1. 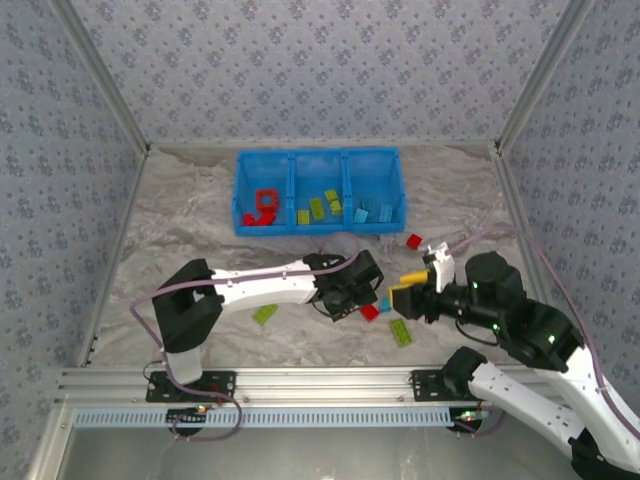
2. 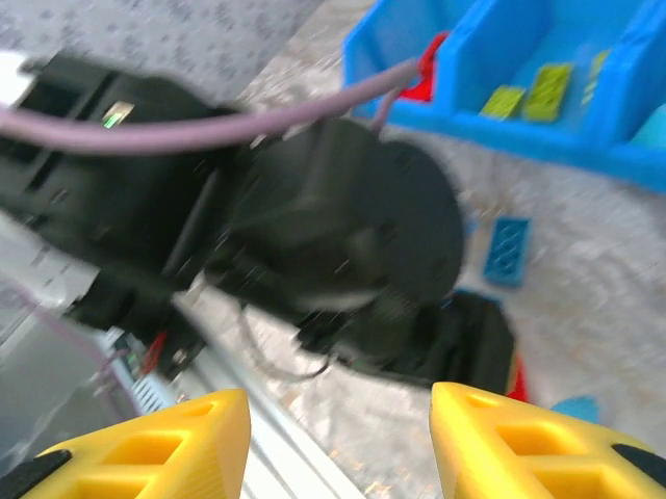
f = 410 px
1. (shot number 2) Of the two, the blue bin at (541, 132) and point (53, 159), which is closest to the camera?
point (53, 159)
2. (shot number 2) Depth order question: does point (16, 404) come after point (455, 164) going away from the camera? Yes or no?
yes
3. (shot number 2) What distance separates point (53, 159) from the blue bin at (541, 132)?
15.0 inches
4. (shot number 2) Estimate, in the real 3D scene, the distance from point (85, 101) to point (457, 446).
6.5 inches
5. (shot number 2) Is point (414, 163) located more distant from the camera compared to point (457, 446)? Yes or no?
yes
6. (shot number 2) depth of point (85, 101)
5.8 inches
